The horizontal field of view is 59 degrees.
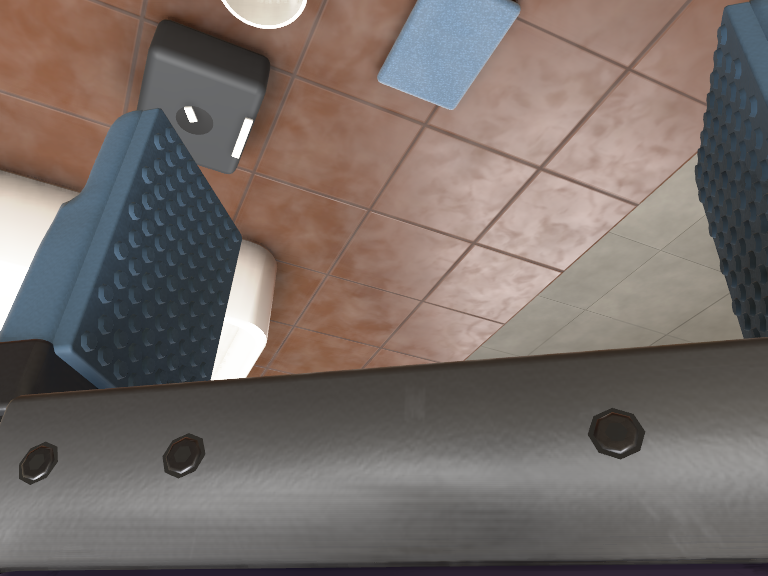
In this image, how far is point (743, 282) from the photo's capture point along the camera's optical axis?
0.105 meters

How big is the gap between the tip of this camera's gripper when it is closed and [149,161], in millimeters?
52

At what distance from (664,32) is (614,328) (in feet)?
7.126

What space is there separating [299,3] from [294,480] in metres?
0.538

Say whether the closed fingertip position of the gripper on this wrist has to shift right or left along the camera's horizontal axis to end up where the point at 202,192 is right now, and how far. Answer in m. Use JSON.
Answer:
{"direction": "left", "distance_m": 0.046}

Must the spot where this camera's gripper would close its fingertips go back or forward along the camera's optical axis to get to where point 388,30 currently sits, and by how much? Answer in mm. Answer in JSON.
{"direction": "forward", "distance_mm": 515}

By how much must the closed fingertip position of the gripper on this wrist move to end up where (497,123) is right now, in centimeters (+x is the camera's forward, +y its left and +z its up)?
(60.4, -11.3, 15.1)

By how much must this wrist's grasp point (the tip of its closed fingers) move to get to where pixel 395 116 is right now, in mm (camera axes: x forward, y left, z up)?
(599, -3, 157)

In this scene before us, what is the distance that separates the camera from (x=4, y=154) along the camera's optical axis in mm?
782

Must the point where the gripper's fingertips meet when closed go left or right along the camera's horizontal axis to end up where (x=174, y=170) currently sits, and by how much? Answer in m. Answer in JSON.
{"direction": "left", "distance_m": 0.049}

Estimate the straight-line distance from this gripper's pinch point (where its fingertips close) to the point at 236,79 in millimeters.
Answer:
548

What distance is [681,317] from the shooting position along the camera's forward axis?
2.603 metres

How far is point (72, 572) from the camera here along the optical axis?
69 millimetres

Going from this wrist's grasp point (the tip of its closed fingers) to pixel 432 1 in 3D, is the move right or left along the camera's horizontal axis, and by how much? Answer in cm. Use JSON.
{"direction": "right", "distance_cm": 3.4}

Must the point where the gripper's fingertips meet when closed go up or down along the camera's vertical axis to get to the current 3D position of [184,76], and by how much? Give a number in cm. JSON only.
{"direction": "up", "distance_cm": 16.7}

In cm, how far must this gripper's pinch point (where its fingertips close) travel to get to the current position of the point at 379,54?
57.4

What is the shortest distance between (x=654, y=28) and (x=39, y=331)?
0.669 metres

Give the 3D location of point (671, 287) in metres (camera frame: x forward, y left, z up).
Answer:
(2.447, -1.041, 0.002)

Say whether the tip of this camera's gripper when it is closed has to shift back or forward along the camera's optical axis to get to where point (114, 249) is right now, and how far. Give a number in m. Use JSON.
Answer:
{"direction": "back", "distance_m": 0.022}

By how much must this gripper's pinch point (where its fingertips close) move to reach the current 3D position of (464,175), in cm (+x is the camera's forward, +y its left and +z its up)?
(66.8, -8.5, 10.5)
